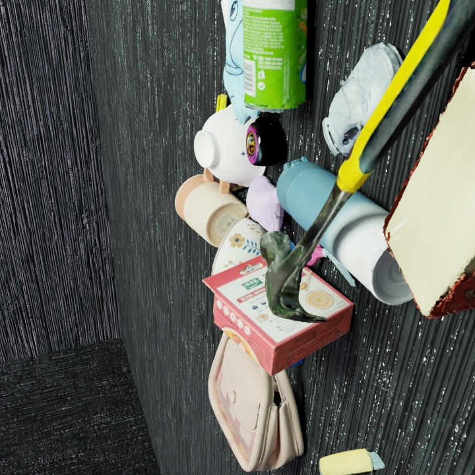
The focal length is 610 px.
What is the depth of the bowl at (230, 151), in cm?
82.8
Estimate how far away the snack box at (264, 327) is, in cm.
66.1
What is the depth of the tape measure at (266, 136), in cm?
75.8
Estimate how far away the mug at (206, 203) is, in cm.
93.0
